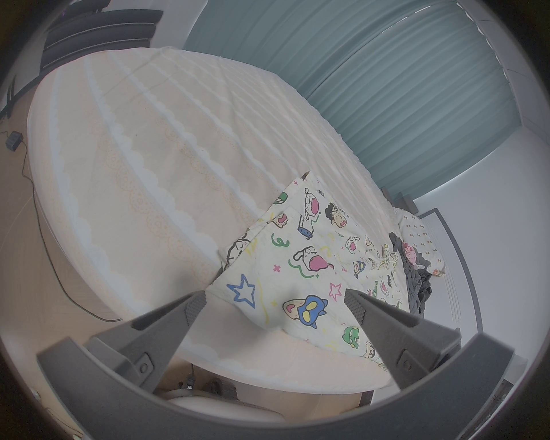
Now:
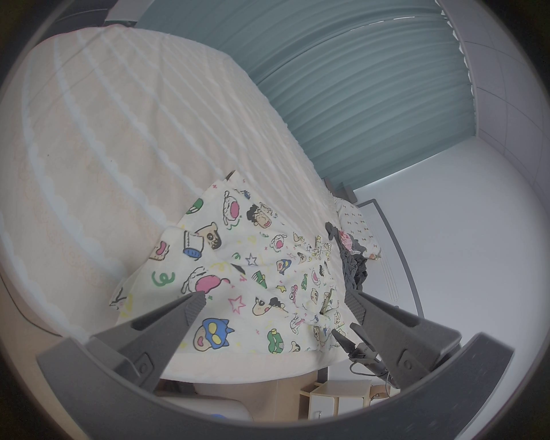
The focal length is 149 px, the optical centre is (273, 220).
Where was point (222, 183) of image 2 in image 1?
[301, 180]
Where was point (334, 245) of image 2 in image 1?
[398, 257]
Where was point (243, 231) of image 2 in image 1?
[322, 227]
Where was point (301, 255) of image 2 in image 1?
[372, 261]
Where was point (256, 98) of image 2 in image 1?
[309, 111]
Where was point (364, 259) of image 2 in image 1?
[428, 275]
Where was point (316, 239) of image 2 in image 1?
[383, 247]
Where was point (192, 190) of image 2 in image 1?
[276, 185]
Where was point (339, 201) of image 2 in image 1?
[399, 211]
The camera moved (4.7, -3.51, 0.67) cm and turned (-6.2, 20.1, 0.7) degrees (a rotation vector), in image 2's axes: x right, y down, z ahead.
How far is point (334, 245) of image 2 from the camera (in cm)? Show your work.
Match in image 1: (398, 257)
Lens distortion: too large to triangulate
Depth by eye ≈ 83.4 cm
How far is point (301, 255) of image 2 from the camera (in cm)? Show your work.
Match in image 1: (372, 261)
Lens distortion: too large to triangulate
Depth by eye ≈ 39.7 cm
